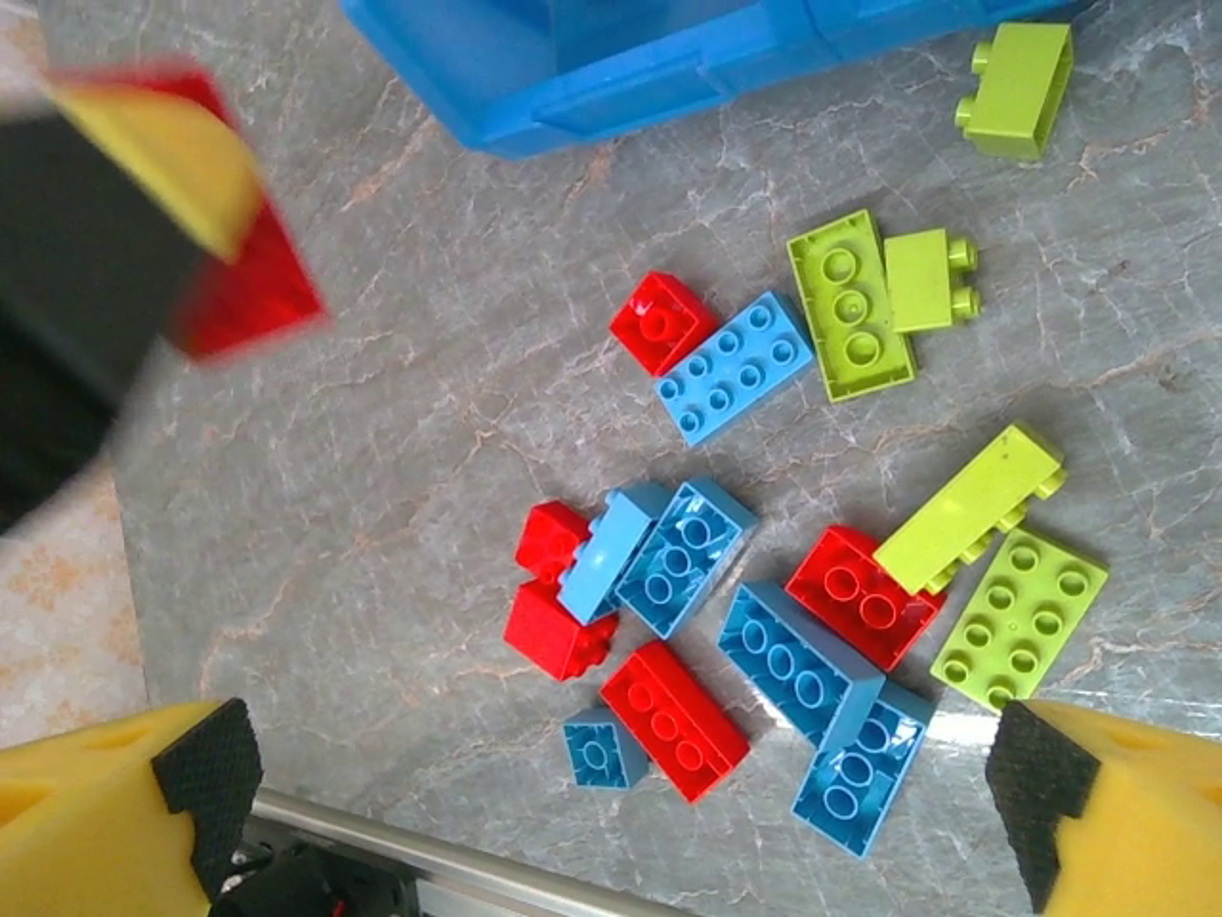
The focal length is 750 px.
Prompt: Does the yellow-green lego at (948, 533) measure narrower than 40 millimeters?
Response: yes

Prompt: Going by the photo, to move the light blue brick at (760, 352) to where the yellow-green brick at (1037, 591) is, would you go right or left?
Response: right

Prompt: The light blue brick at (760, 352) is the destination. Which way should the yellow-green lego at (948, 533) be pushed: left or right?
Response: left

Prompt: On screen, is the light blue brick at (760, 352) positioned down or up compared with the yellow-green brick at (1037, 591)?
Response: up

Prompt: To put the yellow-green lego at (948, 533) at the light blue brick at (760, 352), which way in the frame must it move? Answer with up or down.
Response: up

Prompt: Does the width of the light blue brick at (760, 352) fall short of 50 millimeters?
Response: yes

